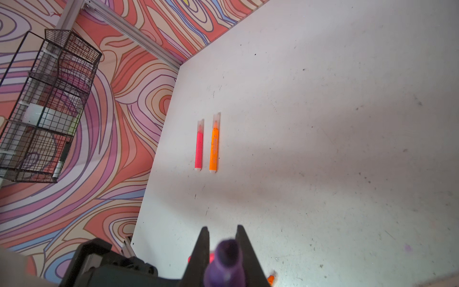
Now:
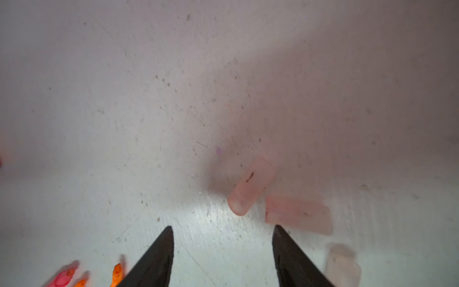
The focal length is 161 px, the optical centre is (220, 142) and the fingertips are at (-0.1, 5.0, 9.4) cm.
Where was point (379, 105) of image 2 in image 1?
out of view
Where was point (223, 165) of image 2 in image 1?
[410, 262]
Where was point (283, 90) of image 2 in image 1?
out of view
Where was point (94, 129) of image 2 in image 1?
[291, 181]
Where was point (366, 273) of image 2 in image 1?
out of view
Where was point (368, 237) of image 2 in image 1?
out of view
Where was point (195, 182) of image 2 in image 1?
[372, 259]
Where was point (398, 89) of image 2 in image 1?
out of view
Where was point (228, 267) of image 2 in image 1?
out of view
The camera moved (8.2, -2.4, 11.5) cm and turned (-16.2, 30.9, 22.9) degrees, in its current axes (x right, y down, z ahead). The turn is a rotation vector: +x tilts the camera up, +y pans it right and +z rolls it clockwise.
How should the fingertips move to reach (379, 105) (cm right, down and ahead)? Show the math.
Same point in image 1: out of view, so can't triangulate
Depth ≈ 8.5 cm
Right of the camera = (x − centre x) × depth / focal length = (379 − 220) × 8.5 / 161 = 8.4 cm
Down from the camera = (y − centre y) × depth / focal length = (105 − 142) × 8.5 / 161 = -2.0 cm
Offset = (right, down, depth) − fingertips = (8.4, -2.0, 8.5) − (-0.1, 5.0, 9.4) = (8.5, -7.0, -0.9) cm
Between the fingers? no
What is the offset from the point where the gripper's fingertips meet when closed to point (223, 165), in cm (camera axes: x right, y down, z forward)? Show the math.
Same point in image 1: (410, 262)
Lens distortion: small
Without the rotation = (410, 262) rotated by (16.2, -30.9, -22.9) degrees = (280, 141)
Parallax in x = 280 − 223 = 57 px
Pixels from centre = 280 − 220 = 60 px
Depth = (focal length × move right − pixels from centre × move ahead) / parallax = (161 × 8.2 − 60 × 11.5) / 57 = (1320.2 − 690) / 57 = 630.2 / 57 = 11.1 cm
Right of the camera = (x − centre x) × depth / focal length = (223 − 220) × 11.1 / 161 = 0.2 cm
Down from the camera = (y − centre y) × depth / focal length = (165 − 142) × 11.1 / 161 = 1.6 cm
Offset = (right, down, depth) − fingertips = (0.2, 1.6, 11.1) − (-0.1, 5.0, 9.4) = (0.3, -3.4, 1.7) cm
Between the fingers? no
